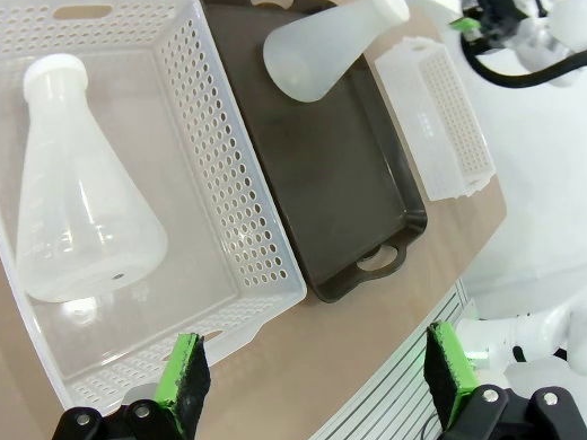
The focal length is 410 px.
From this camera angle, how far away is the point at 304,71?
0.46 m

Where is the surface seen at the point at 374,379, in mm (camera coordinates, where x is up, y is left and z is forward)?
(-292, -147, 700)

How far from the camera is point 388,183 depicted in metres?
0.60

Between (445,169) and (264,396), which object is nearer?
(264,396)

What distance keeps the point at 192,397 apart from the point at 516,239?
174.0cm

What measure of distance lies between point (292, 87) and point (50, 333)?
1.227 feet

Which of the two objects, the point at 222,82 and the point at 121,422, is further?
the point at 222,82

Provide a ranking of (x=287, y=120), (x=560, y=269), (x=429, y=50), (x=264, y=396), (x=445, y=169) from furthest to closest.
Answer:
(x=560, y=269) > (x=429, y=50) > (x=445, y=169) > (x=287, y=120) > (x=264, y=396)

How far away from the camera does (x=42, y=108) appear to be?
241 millimetres

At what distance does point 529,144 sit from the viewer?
1.38 metres

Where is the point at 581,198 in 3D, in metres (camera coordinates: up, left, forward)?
(0.087, -1.120, 1.315)

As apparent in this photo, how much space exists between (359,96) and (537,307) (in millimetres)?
1499

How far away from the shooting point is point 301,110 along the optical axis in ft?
1.64

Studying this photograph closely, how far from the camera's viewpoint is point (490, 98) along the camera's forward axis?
1.40 metres

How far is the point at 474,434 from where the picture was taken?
0.08 metres

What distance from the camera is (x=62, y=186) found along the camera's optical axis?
0.743 ft

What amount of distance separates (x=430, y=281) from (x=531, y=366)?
4.343 ft

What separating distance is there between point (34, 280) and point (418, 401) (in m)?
0.79

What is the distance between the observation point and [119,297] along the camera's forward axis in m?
0.30

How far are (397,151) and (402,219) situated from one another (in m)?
0.10

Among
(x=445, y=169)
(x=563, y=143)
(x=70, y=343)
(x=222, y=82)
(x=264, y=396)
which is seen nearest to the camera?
(x=70, y=343)

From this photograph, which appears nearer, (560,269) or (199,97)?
(199,97)

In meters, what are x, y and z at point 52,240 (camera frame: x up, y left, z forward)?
(-0.012, 0.146, 0.219)
